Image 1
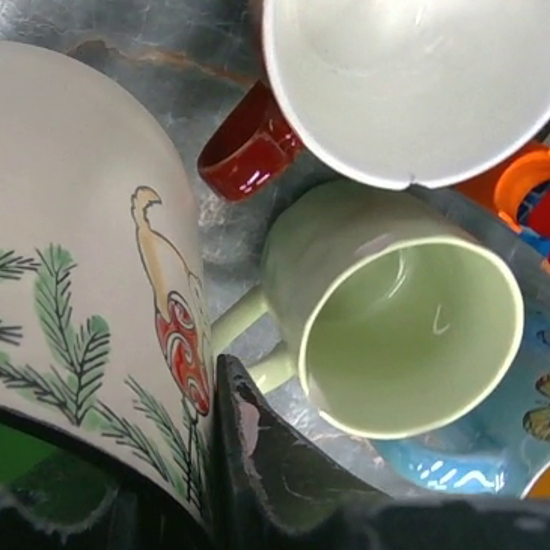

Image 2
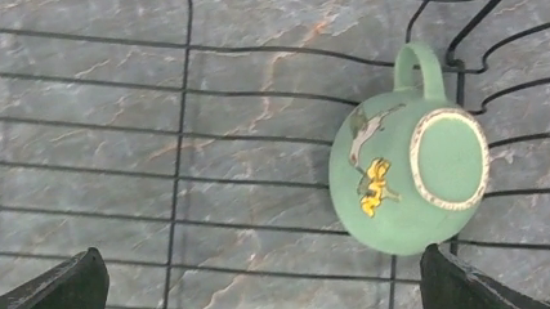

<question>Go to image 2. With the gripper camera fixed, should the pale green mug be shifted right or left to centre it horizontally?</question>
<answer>left</answer>
